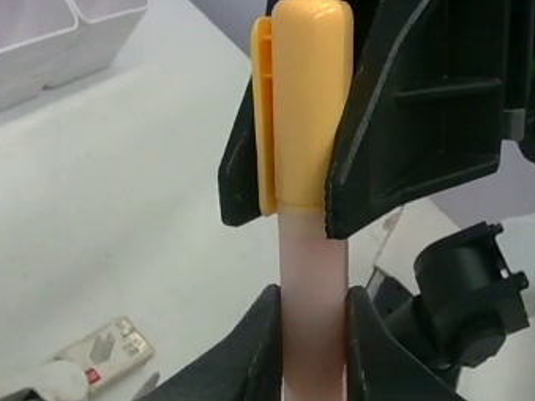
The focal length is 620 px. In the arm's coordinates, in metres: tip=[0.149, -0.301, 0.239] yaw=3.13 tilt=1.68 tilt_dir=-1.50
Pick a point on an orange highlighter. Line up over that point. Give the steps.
Orange highlighter: at (300, 48)
Going straight down, the gripper lands: below the image
Error right in the image ~ -0.040 m
Error up in the image ~ 0.012 m
Image right, in the arm's axes = (cos(yaw), sin(yaw)) = (cos(3.13), sin(3.13)) = (-1.000, 0.012)
Image up, in the arm's axes = (-sin(yaw), cos(yaw)) = (-0.012, -1.000)
Move = error right * image right + error up * image up = -0.040 * (-1.000, 0.012) + 0.012 * (-0.012, -1.000) = (0.040, -0.012) m
New position = tip + move = (0.149, -0.301) + (0.040, -0.012) = (0.189, -0.313) m
Distance to move = sqrt(0.040**2 + (-0.012)**2) = 0.042 m
Already lined up (within 0.02 m)? 0.042 >= 0.02, so no
